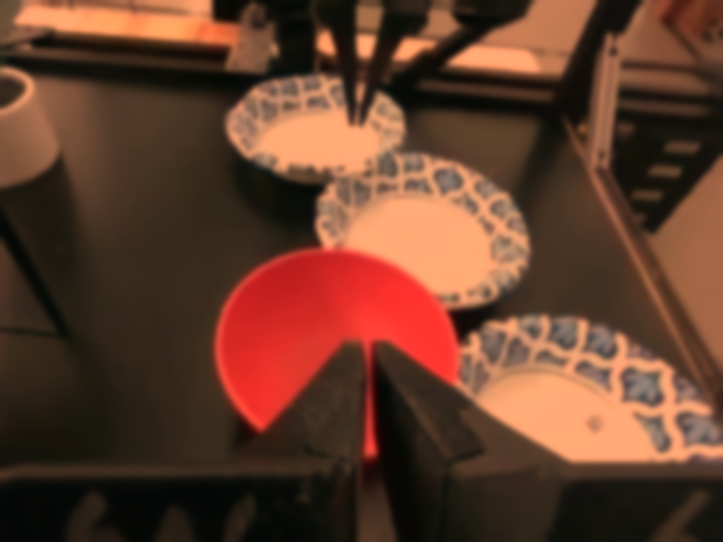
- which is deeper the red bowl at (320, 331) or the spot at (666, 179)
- The spot at (666, 179).
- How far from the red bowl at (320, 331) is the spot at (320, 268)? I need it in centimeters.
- 5.0 centimeters.
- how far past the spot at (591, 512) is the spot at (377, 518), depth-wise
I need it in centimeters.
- 26.7 centimeters.
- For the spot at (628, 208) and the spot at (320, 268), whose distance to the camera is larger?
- The spot at (628, 208).
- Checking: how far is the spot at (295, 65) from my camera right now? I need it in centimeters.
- 60.6 centimeters.
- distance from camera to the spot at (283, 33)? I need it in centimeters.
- 58.3 centimeters.
